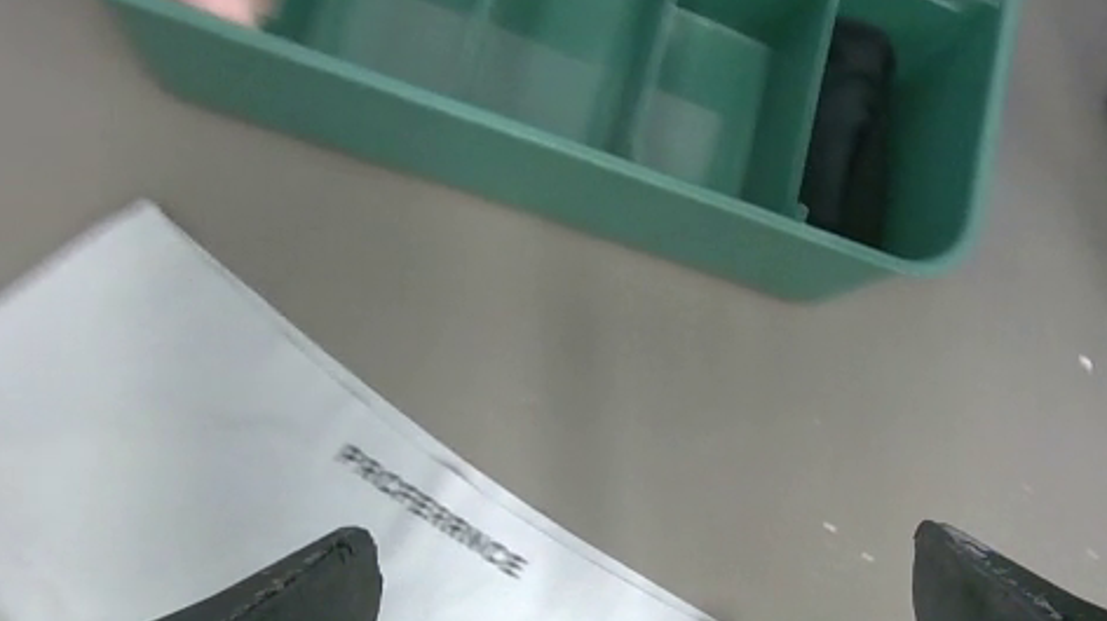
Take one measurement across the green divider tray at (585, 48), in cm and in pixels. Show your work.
Real size ~ 30.1 cm
Edges: (163, 83), (1004, 83)
Size in the image = 1004 - 163 = 841 px
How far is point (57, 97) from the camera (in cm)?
32.2
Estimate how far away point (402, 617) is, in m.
0.333
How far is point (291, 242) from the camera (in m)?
0.338
